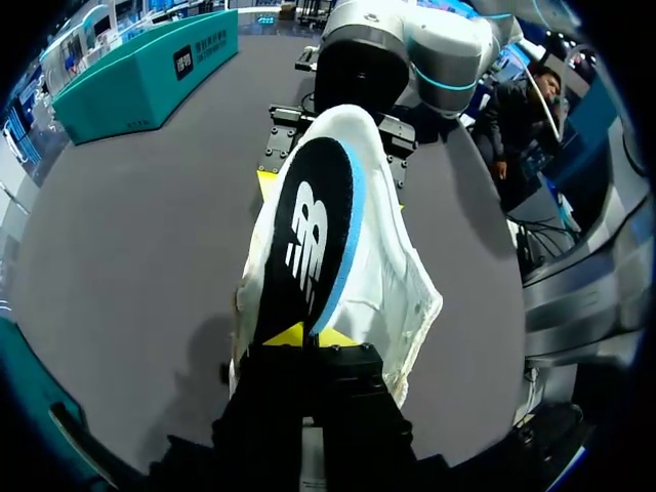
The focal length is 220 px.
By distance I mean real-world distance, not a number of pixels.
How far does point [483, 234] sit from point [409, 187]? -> 0.140 metres
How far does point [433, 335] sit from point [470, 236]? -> 0.153 metres
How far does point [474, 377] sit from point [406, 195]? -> 0.244 metres
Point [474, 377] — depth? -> 0.172 metres
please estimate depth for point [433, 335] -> 0.187 metres
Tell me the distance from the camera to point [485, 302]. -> 0.213 metres
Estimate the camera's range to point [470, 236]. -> 0.249 metres
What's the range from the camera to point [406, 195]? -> 0.251 metres
